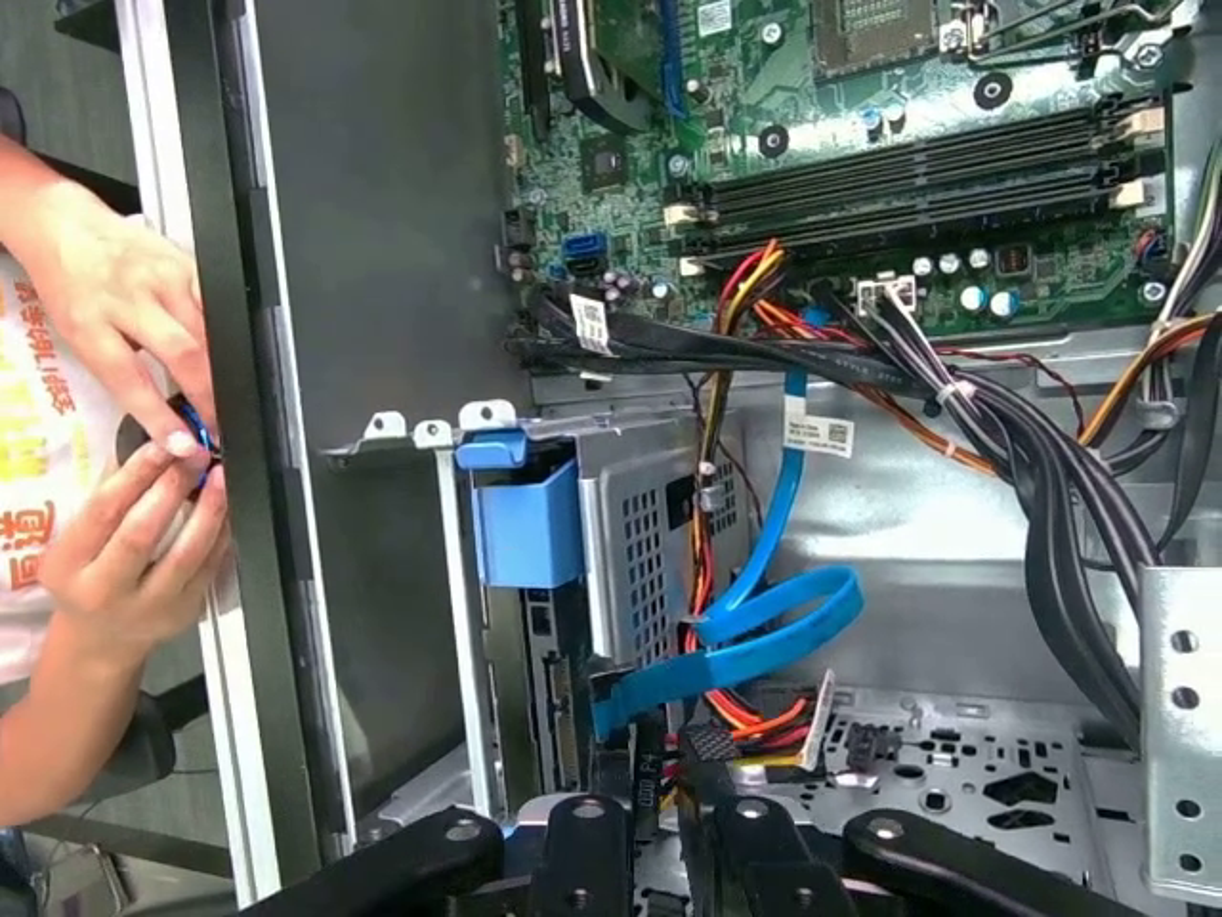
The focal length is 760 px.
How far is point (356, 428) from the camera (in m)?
0.237
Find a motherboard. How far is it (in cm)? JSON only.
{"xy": [957, 151], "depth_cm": 25.4}
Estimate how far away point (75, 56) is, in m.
1.718
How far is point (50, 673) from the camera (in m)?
0.493
